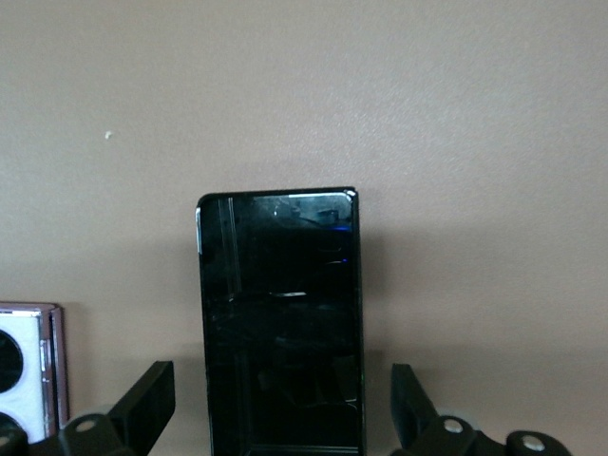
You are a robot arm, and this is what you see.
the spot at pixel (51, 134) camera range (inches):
6.9
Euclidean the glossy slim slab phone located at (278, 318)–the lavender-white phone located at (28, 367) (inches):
4.9
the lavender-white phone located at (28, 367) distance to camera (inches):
6.7
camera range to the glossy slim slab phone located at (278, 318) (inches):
6.0
